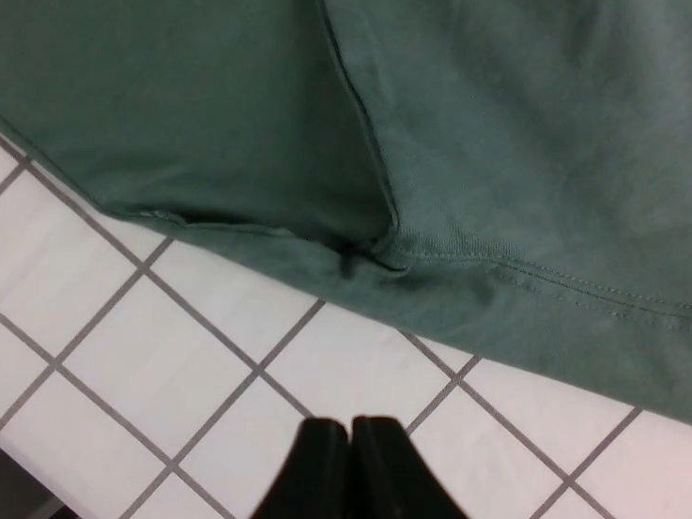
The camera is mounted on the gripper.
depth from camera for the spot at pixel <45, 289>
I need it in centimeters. 26.1
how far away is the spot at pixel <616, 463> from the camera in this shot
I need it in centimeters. 27.1
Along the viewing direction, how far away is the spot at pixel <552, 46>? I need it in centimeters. 25.8
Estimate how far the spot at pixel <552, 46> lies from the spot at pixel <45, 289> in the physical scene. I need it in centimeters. 17.1
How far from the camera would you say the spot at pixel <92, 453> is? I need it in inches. 10.4
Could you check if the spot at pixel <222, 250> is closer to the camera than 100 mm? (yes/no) no
